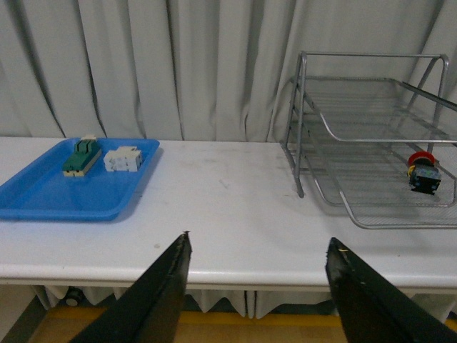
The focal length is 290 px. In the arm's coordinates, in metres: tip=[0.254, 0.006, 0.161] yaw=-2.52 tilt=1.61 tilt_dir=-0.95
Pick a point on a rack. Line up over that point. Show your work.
Rack: pixel (330, 128)
Going straight down, the gripper lands: below the picture
Offset right in the picture ≈ 0.158 m
Offset up in the picture ≈ 0.358 m
Picture right, in the arm's axes = (cos(yaw), sin(yaw)) = (cos(-2.52), sin(-2.52)) = (-0.813, -0.582)
Picture up, in the arm's axes = (-sin(yaw), cos(yaw)) = (0.582, -0.813)
Move = offset right × picture right + offset up × picture up = 0.158 × (-0.813, -0.582) + 0.358 × (0.582, -0.813) = (0.080, -0.383) m
Target = tip + move = (0.254, 0.006) + (0.080, -0.383) = (0.334, -0.377) m
Distance to move = √(0.080² + (-0.383)²) = 0.391 m
Lined up to begin with (within 0.02 m)? 0.391 ≥ 0.02, so no
